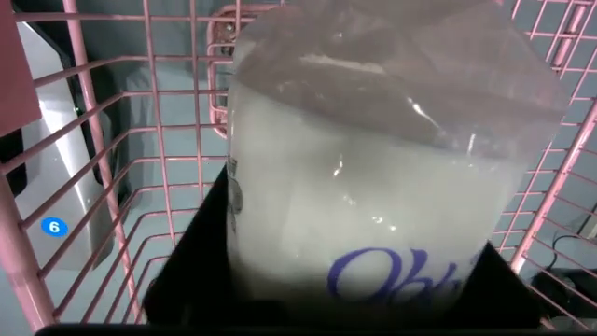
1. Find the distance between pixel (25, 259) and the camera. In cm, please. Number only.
10
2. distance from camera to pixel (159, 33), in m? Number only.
0.71
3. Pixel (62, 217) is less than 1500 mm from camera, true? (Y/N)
Y.
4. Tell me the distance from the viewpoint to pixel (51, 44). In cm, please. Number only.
51
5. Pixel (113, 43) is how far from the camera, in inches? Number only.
27
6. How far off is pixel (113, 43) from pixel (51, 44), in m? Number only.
0.21
